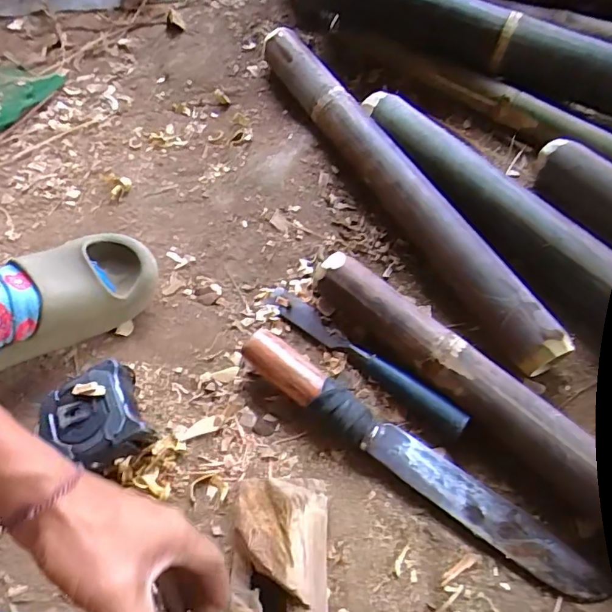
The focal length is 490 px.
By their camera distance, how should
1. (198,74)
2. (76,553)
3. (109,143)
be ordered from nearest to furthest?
(76,553)
(109,143)
(198,74)

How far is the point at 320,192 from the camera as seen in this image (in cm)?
58.5

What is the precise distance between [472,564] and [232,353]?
0.273 m

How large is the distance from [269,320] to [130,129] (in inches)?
13.92

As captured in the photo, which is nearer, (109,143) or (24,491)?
(24,491)

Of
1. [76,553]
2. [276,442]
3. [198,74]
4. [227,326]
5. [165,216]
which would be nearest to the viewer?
[76,553]

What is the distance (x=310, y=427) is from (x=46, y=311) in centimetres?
26.7

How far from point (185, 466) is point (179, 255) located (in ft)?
0.763

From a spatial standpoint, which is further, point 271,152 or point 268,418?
point 271,152

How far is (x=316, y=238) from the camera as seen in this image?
1.807 feet

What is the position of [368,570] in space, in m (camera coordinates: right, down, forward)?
(0.049, 0.205, 0.376)

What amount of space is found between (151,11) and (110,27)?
0.226ft

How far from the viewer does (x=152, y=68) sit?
2.374 feet

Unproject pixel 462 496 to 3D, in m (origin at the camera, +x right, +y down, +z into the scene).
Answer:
(0.127, 0.155, 0.394)

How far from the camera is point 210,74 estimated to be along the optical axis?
0.707m

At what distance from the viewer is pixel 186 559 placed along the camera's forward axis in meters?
0.286

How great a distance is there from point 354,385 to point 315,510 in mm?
121

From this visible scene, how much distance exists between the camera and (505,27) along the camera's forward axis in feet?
1.983

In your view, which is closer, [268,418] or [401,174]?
[268,418]

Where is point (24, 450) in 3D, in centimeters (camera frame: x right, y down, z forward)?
(-14.1, 7.2, 24.3)

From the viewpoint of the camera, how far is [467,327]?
492mm

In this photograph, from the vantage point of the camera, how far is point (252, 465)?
0.422m

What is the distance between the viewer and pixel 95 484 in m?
0.267
